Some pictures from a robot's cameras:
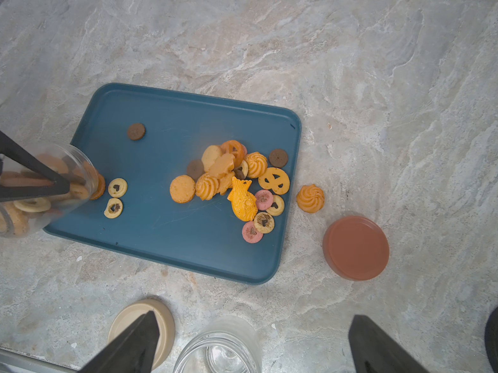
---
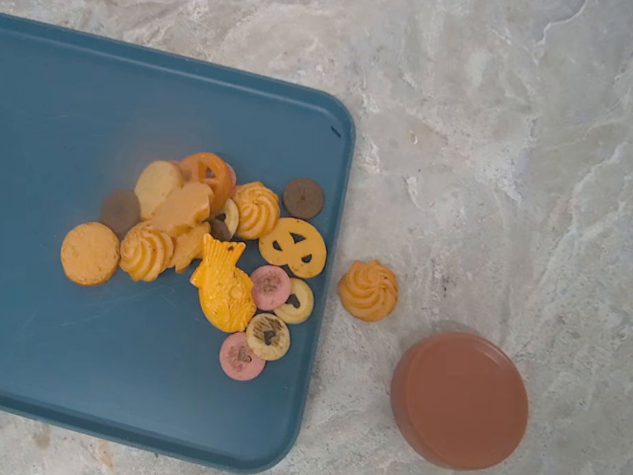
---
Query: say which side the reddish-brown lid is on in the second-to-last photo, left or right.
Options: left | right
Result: right
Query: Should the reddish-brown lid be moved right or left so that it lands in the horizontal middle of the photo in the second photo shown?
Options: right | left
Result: left
